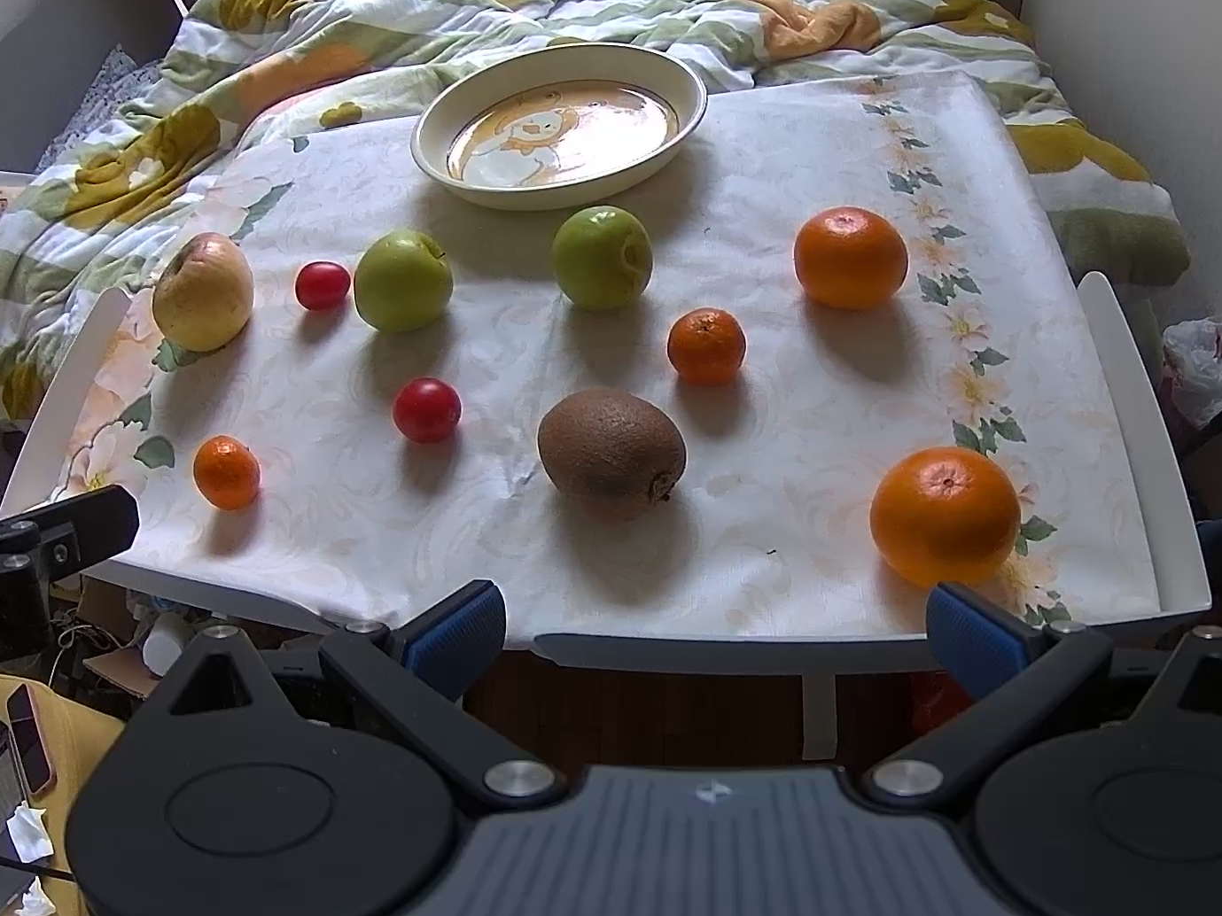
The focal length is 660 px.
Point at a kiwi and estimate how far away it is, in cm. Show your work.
Location: (611, 447)
Edges: (547, 413), (673, 486)
Apparent size = √((673 - 547)² + (486 - 413)²) = 146 px
Physical size ≈ 6.0 cm
Depth = focal length · physical size / apparent size = 660 · 6.0 / 146 = 27.1 cm
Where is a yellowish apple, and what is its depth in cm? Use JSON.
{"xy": [202, 303], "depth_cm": 28.8}
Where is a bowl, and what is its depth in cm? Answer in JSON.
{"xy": [556, 128], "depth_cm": 41.8}
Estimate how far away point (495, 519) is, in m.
0.269
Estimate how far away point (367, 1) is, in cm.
78.8
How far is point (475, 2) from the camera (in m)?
0.868
